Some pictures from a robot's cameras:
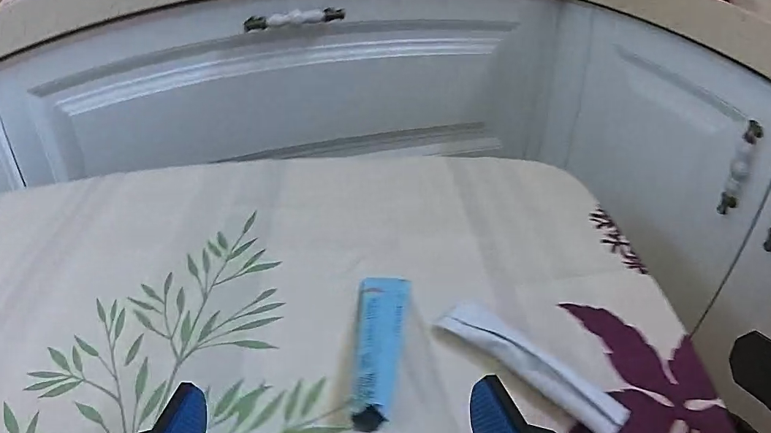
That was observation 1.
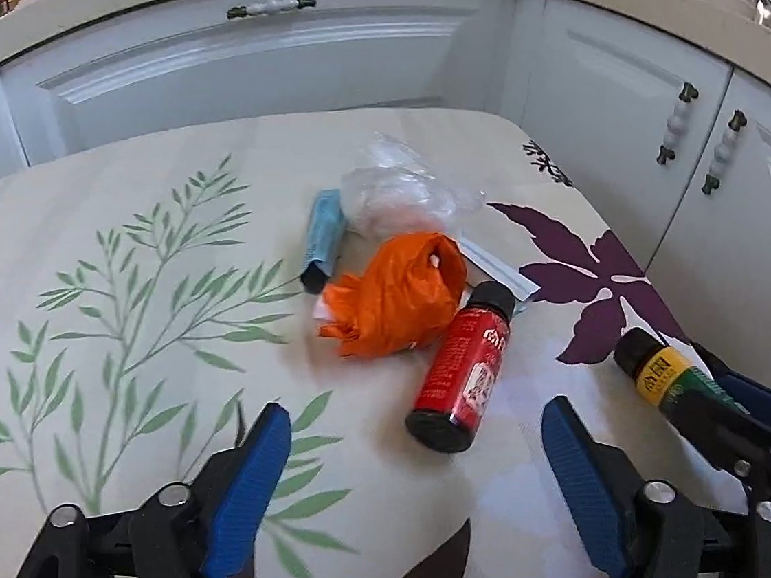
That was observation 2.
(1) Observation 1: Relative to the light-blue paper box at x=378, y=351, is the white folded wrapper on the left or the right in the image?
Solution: Right
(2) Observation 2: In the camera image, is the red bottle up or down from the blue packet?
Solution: Down
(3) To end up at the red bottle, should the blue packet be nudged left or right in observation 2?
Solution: Right
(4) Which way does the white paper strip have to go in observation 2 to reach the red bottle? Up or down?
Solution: Down
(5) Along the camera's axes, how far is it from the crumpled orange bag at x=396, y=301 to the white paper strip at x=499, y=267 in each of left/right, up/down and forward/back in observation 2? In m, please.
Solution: 0.045 m to the right / 0.016 m up / 0.047 m forward
